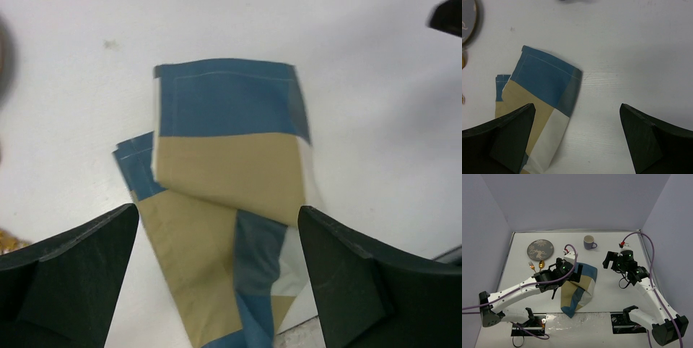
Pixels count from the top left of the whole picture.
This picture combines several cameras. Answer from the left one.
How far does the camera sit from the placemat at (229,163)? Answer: It's about 14.3 inches away.
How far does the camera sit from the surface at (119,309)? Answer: It's about 13.2 inches away.
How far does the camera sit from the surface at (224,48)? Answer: It's about 14.9 inches away.
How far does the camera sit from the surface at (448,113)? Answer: It's about 15.5 inches away.
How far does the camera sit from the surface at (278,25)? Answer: It's about 15.3 inches away.
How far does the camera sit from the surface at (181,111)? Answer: It's about 14.3 inches away.
